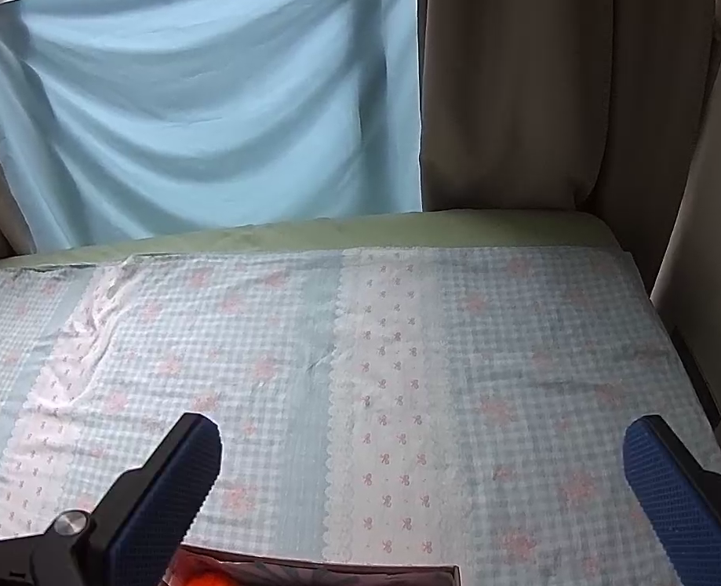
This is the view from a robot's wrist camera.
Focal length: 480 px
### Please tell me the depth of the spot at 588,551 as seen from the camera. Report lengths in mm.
458

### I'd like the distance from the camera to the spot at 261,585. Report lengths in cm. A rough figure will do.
47

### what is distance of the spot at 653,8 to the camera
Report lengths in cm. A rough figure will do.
62

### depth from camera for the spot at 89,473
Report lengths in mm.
619

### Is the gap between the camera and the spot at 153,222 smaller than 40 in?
nope

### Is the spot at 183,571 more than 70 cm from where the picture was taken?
nope

